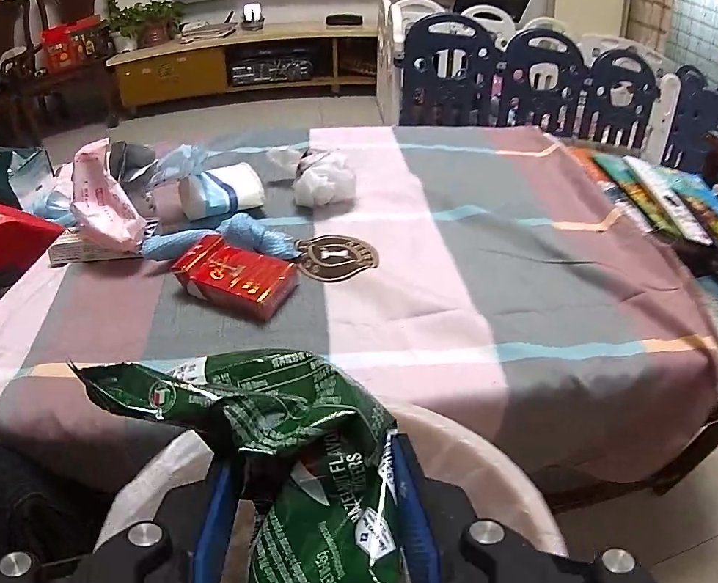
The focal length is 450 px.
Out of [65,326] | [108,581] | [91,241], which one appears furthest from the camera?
[91,241]

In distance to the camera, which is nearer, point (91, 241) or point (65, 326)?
point (65, 326)

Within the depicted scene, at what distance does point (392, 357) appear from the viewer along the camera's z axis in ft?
1.121

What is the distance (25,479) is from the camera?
250mm

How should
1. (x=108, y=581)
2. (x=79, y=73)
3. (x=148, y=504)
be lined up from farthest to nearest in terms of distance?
(x=79, y=73)
(x=148, y=504)
(x=108, y=581)

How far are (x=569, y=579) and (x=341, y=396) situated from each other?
3.09 inches

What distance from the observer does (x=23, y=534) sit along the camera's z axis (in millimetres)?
216

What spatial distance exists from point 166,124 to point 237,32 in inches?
25.54

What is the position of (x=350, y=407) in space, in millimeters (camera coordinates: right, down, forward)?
(-2, 32, 122)

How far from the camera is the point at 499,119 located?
162.3cm

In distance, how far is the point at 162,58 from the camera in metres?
2.007

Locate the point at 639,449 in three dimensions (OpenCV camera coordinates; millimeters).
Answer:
(290, 150, 374)

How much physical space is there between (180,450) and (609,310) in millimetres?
388

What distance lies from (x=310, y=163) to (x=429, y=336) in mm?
243

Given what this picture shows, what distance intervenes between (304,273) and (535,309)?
8.43 inches

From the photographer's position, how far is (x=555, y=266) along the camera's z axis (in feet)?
1.434

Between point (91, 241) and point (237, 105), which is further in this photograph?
point (237, 105)

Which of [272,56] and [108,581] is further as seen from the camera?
[272,56]

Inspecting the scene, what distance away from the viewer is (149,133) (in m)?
2.042

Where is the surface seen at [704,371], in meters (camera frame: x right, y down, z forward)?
(0.345, 0.067, 0.345)

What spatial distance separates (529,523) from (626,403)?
0.171 meters

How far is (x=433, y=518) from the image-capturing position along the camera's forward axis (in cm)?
8.3

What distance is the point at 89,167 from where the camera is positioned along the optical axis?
1.317 ft
